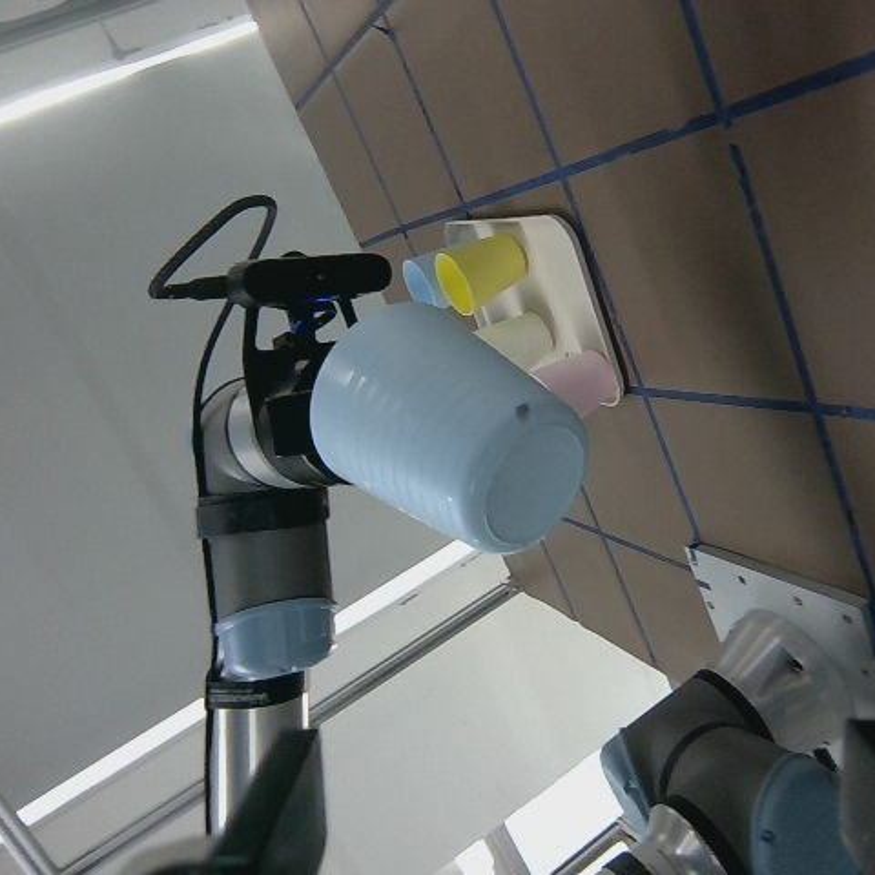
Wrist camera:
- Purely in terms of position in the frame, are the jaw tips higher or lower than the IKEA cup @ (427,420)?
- In the frame, the jaw tips appear lower than the IKEA cup @ (427,420).
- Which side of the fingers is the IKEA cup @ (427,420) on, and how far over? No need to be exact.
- Roughly 47 millimetres to the left for the IKEA cup @ (427,420).
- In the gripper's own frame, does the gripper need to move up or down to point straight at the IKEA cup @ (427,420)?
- In gripper coordinates, pointing straight at the IKEA cup @ (427,420) requires the gripper to move up.
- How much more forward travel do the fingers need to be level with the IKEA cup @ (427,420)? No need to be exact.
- Around 184 millimetres to go.
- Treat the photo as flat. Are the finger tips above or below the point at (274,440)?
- In the photo, the finger tips are below the point at (274,440).
